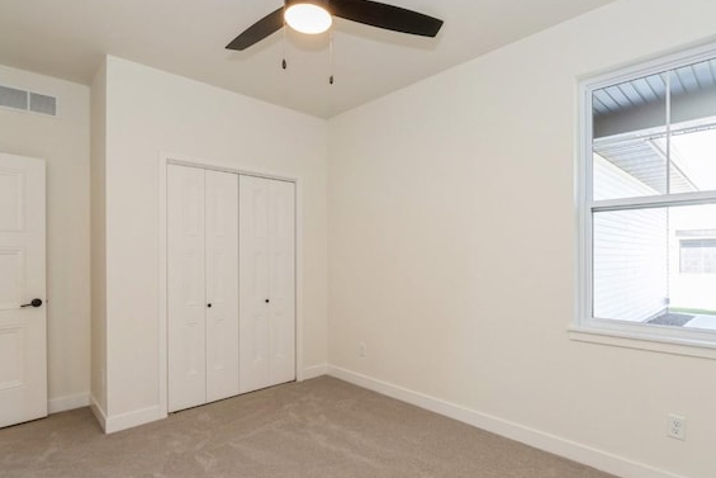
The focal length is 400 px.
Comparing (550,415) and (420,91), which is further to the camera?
(420,91)

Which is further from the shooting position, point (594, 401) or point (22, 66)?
point (22, 66)

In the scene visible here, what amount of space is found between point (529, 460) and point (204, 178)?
3.34 metres

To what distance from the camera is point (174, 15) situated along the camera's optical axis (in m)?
2.64

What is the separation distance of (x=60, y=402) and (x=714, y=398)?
184 inches

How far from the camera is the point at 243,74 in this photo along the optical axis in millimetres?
3440

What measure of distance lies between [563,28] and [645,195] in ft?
3.99

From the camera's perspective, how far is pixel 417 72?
3.36 m

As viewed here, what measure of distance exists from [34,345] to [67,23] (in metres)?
2.44

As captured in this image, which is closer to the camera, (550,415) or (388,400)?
(550,415)

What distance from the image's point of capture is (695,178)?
7.17 feet

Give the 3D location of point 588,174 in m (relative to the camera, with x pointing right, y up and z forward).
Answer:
(1.53, 0.43, 2.58)

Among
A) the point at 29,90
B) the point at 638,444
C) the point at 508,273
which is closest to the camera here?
the point at 638,444

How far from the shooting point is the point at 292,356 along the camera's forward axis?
4189mm

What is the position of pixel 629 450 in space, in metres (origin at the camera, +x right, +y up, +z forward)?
(1.60, -1.25, 2.27)

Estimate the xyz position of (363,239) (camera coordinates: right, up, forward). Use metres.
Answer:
(0.06, 0.00, 4.08)

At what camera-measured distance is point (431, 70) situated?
330 cm

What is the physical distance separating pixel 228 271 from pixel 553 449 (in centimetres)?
297

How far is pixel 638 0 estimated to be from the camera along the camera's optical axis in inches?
89.5

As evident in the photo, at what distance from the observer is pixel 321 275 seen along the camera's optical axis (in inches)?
175

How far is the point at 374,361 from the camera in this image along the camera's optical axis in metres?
3.90

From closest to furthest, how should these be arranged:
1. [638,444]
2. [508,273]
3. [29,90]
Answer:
[638,444] < [508,273] < [29,90]

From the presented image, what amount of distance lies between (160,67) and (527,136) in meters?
2.93
